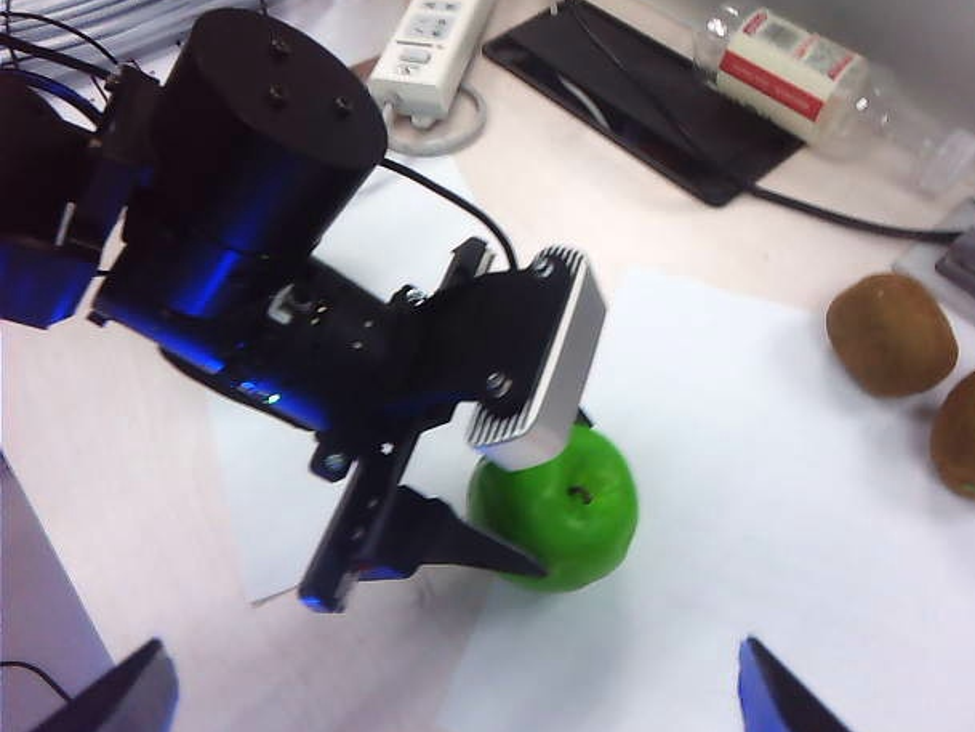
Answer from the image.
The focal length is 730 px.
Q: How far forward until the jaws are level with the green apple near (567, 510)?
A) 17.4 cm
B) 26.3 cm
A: A)
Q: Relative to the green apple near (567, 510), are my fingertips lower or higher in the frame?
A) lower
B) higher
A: A)
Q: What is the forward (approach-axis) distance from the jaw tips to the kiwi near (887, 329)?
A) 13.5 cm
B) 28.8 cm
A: B)
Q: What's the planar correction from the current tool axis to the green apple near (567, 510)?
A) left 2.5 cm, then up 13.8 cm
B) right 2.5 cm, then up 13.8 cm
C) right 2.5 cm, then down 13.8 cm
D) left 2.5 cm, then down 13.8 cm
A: C)
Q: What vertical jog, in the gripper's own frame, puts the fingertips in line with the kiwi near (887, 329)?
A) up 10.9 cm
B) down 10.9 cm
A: B)
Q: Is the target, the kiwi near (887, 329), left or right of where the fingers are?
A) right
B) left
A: A)
